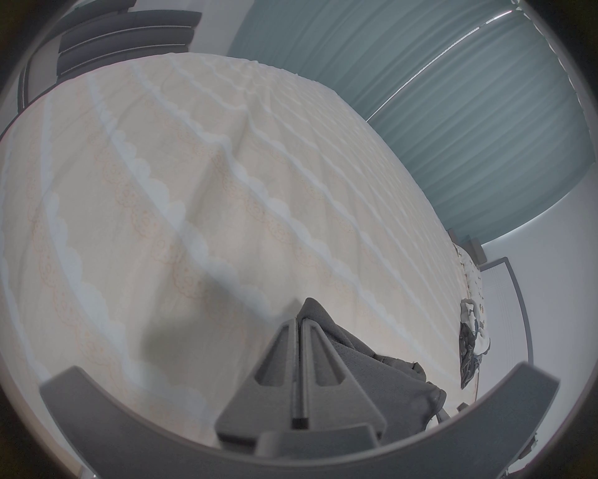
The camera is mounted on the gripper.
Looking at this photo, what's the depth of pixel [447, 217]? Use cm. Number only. 120.9
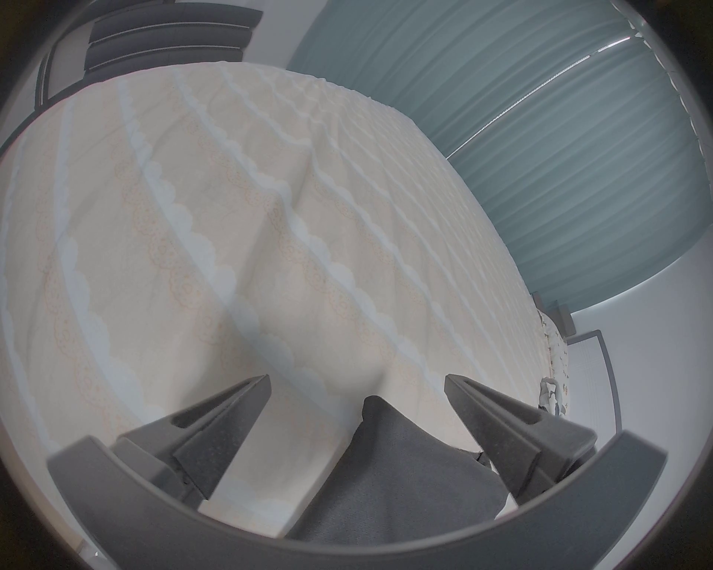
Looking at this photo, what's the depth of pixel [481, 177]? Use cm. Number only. 106.4
